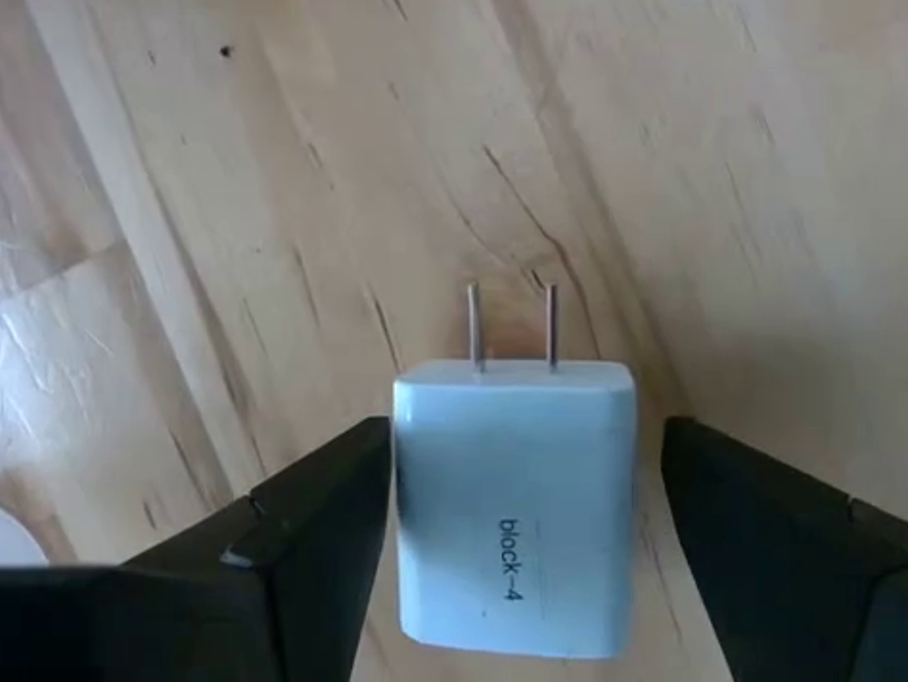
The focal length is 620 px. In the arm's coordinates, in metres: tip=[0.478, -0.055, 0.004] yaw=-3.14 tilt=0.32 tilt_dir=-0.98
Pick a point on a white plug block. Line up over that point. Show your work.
White plug block: pixel (516, 508)
Where the gripper would land: (542, 450)
Error right in the picture ~ -0.003 m
Error up in the picture ~ -0.005 m
Picture right, in the arm's axes = (cos(yaw), sin(yaw)) = (cos(-3.14), sin(-3.14)) = (-1.000, -0.002)
Picture up, in the arm's axes = (-sin(yaw), cos(yaw)) = (0.002, -1.000)
Move = error right * picture right + error up * picture up = -0.003 * (-1.000, -0.002) + (-0.005) * (0.002, -1.000) = (0.003, 0.005) m
Target = tip + move = (0.478, -0.055) + (0.003, 0.005) = (0.481, -0.050) m
Length of the move = sqrt(0.003**2 + 0.005**2) = 0.006 m
Already lined up (within 0.02 m)? 0.006 < 0.02, so yes
